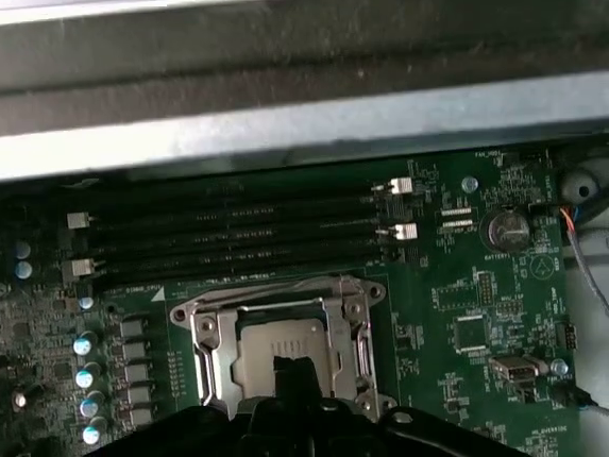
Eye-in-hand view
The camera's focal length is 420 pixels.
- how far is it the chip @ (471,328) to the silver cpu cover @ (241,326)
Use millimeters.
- Approximately 113mm
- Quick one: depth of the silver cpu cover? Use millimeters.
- Approximately 194mm
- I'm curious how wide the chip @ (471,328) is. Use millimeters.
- Approximately 16mm
